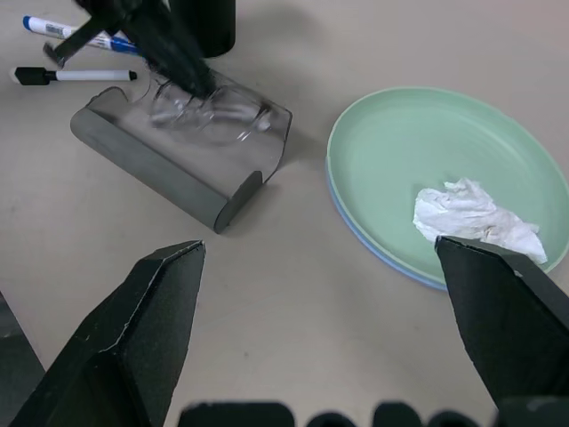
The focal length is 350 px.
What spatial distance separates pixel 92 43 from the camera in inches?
4.95

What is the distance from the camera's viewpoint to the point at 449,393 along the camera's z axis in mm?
80

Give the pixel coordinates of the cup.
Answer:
[209,22]

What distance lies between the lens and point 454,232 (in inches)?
3.71

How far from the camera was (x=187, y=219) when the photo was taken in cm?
9.6
